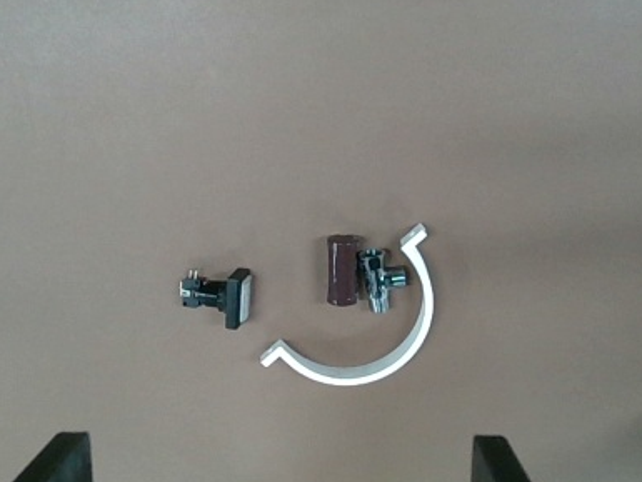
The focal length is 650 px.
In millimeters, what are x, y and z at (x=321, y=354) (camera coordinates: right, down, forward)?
(0, 110, 634)

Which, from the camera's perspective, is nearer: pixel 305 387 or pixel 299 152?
pixel 299 152

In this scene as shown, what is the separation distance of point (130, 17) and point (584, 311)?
495 millimetres

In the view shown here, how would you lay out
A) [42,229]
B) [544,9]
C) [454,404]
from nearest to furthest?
[544,9]
[42,229]
[454,404]

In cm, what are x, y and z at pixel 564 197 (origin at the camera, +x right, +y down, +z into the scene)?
(22.2, -4.0, 58.8)

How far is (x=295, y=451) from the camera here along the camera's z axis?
0.663m

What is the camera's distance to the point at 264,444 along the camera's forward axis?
0.661 metres

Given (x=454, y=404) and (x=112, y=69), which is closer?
(x=112, y=69)

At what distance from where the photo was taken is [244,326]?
24.68 inches

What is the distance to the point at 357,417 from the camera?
652 millimetres

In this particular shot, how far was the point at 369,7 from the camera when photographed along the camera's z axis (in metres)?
0.547

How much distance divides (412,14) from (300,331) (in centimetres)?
30.8

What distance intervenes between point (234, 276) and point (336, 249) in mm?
97

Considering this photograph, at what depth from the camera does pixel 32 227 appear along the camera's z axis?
60.5cm

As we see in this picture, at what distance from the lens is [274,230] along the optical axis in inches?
23.66

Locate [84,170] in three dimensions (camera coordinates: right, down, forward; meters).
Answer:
(-0.217, -0.064, 0.589)

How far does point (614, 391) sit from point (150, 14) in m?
0.563

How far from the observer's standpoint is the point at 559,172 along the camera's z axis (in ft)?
1.910

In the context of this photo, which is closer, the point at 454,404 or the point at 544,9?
the point at 544,9

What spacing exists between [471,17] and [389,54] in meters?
0.076

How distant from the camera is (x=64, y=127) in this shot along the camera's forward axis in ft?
1.899

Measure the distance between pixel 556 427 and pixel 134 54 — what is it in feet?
1.771

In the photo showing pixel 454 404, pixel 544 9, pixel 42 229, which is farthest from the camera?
pixel 454 404
